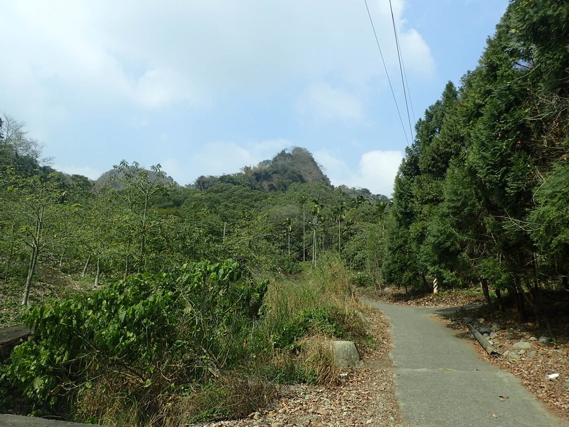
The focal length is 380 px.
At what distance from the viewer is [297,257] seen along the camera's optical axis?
172ft

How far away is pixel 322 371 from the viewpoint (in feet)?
21.5

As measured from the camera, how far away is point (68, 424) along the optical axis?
13.3ft

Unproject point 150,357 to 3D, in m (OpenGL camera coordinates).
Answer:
(-1.88, -2.02, -5.34)

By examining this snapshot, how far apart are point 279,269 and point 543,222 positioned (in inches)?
307

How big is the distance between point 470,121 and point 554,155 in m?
3.38

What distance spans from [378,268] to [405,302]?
7218mm

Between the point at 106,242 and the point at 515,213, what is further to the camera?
the point at 106,242

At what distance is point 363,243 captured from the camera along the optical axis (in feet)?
125

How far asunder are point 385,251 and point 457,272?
12849 mm

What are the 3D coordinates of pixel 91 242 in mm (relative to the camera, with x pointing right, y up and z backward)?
(-5894, -891, -11609)

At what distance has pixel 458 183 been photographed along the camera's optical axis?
10117 millimetres

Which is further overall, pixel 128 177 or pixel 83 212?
pixel 83 212

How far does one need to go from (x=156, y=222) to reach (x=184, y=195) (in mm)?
44475

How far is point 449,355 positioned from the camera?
8617mm

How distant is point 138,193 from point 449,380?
890 cm

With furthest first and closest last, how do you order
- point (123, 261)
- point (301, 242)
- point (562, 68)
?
point (301, 242)
point (123, 261)
point (562, 68)

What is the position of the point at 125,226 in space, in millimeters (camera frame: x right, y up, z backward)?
(-4085, -335, -9758)

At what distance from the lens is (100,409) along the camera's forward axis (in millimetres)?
5598

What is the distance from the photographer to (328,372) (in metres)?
6.55

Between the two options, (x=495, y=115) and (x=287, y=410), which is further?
(x=495, y=115)

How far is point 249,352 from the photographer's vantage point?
20.8ft

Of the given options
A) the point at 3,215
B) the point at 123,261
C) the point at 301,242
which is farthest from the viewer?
the point at 301,242
